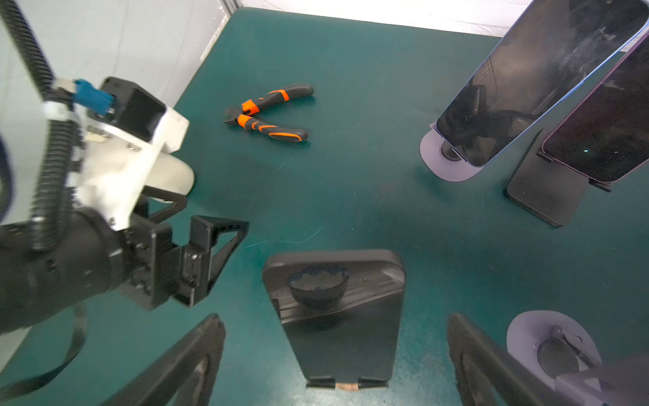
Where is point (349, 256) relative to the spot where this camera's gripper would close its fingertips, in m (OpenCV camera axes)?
(0.008, -0.024, 0.014)

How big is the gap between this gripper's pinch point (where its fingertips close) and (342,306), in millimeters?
33

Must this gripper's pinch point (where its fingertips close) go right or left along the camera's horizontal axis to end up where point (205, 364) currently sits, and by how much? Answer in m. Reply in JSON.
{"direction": "left", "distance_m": 0.049}

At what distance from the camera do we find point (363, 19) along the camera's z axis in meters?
0.454

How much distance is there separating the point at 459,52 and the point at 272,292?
44.4 centimetres

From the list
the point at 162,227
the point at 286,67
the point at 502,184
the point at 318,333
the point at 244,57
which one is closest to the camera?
the point at 318,333

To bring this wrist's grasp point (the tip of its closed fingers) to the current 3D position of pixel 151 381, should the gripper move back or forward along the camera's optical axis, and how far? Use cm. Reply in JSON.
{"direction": "back", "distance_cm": 2.9}

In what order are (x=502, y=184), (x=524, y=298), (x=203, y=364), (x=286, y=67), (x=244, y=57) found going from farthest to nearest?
(x=244, y=57) > (x=286, y=67) > (x=502, y=184) > (x=524, y=298) > (x=203, y=364)

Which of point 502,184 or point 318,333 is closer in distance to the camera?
point 318,333

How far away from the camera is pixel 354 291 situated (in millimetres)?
118

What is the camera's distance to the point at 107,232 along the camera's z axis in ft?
0.510

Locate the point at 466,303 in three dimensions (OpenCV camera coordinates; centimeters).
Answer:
(14.7, 11.3, 25.5)

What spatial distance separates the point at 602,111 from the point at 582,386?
0.219 metres

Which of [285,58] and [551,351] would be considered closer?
[551,351]

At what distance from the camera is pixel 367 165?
0.330m

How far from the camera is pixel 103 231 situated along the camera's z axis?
15.4 cm

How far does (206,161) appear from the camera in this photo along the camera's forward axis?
375 millimetres

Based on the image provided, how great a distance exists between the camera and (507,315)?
0.807 ft

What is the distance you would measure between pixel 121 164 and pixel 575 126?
1.286 feet

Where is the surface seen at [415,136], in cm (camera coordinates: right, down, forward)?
(11.9, -8.2, 33.5)

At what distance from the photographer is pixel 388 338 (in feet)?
0.475

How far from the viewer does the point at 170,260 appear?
17.4 cm

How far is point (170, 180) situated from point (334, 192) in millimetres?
234

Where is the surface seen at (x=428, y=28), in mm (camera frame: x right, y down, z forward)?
(168, -281, 408)

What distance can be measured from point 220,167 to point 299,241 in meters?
0.180

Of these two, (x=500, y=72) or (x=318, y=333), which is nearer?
(x=318, y=333)

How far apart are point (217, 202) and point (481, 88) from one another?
1.178ft
